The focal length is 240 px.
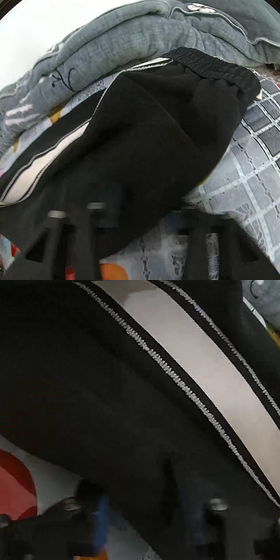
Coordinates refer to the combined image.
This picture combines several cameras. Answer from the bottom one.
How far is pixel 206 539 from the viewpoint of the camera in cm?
7.0

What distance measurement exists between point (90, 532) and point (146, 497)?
33mm

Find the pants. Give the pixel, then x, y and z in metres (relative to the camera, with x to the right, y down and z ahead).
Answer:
[39, 347], at (-0.046, -0.032, 0.098)

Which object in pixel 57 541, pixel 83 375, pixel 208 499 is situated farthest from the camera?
pixel 83 375

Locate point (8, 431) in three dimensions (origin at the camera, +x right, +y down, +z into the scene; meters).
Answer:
(-0.056, 0.006, 0.092)

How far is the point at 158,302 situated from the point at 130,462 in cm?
7.9

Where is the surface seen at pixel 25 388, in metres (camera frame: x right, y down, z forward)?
(-0.048, -0.012, 0.090)

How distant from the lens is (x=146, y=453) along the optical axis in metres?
0.106

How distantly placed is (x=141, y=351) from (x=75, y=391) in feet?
0.137

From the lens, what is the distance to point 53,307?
0.108 metres

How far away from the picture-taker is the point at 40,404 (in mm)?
92

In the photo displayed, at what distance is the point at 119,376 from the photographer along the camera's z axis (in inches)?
4.59

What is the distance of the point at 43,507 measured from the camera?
9.1 centimetres

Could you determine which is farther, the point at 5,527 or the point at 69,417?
the point at 69,417

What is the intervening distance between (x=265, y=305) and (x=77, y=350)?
0.991 ft

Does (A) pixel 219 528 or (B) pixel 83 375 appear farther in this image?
(B) pixel 83 375

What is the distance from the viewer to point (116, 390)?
0.371 ft

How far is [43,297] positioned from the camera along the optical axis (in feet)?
0.346
